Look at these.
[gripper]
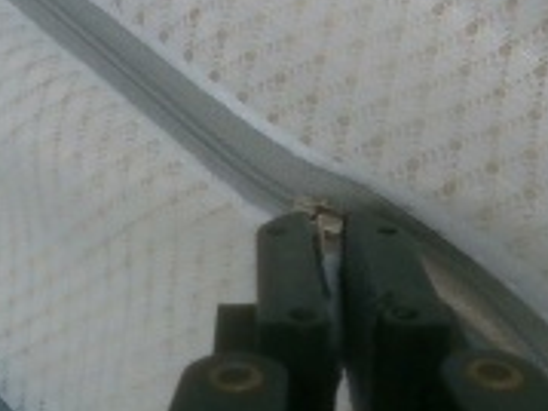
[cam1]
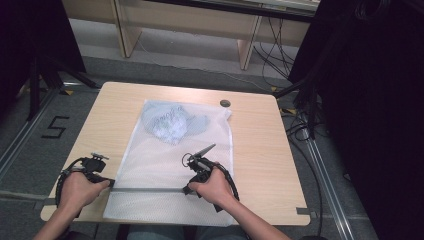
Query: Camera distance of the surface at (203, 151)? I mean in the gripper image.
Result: approx. 15.7 cm
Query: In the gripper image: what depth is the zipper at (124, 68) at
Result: approx. 16.6 cm
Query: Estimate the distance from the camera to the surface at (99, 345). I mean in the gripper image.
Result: approx. 16.5 cm
